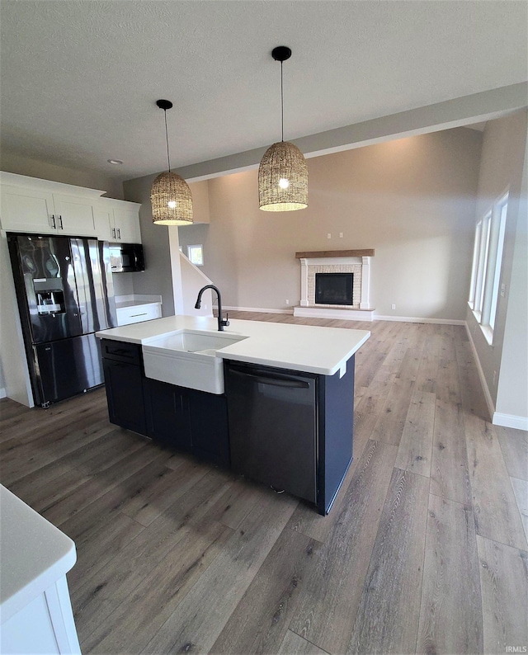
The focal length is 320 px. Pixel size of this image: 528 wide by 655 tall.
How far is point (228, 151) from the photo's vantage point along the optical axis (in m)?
3.62

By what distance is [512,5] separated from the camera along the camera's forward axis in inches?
64.0

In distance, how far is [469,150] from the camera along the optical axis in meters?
5.86

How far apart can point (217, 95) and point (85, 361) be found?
3.01m

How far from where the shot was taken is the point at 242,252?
872cm

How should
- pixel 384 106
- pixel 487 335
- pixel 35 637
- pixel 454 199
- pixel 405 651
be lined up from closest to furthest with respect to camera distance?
pixel 35 637, pixel 405 651, pixel 384 106, pixel 487 335, pixel 454 199

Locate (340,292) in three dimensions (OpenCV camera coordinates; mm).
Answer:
(1859, -854, 7676)

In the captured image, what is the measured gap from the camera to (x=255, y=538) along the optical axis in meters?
1.66

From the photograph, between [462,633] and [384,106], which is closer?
[462,633]

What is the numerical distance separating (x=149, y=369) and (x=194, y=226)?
7895mm

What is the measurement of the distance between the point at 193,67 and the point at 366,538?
3011mm

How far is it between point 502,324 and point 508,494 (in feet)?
4.68

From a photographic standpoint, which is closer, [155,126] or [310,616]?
[310,616]

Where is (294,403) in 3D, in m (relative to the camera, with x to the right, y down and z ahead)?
(0.17, 0.41, 1.70)

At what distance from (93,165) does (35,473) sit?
3559 millimetres

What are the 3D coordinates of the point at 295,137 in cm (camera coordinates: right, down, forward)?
(33, -198, 328)

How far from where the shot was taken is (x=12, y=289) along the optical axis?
3.10 meters

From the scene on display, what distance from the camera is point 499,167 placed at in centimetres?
350

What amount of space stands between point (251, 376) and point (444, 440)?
1790mm

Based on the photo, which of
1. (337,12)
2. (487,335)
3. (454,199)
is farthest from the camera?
(454,199)

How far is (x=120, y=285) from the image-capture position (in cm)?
480

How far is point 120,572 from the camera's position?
150 centimetres

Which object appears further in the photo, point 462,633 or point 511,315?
point 511,315
